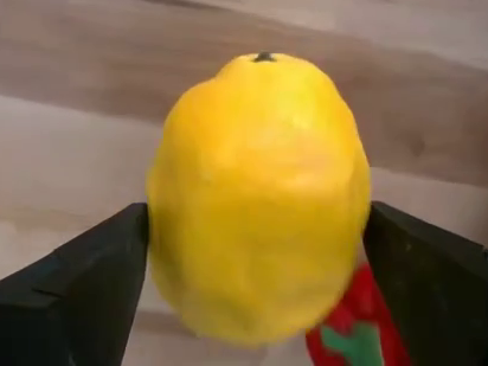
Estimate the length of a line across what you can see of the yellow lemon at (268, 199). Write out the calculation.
Actual span ≈ 5.8 cm
Opposite edges: (147, 199), (370, 199)
Span in pixels = 370 − 147 = 223 px
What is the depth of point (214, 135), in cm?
8.9
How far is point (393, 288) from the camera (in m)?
0.089
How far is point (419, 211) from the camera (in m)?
0.159
